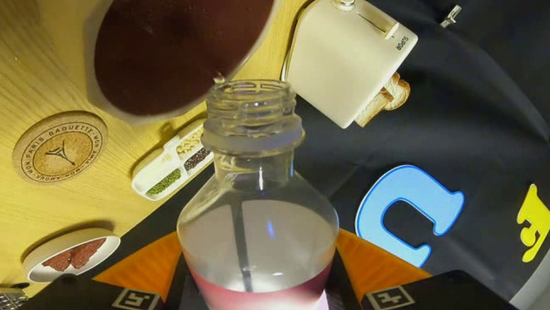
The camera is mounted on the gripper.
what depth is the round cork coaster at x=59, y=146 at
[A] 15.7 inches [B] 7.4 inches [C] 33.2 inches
[B] 7.4 inches
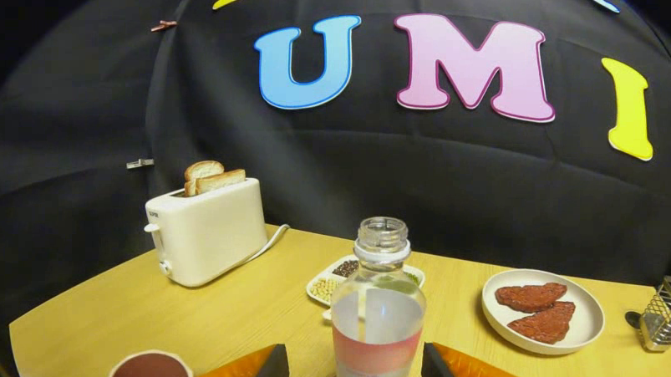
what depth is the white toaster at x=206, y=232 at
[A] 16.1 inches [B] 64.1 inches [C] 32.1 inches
[A] 16.1 inches
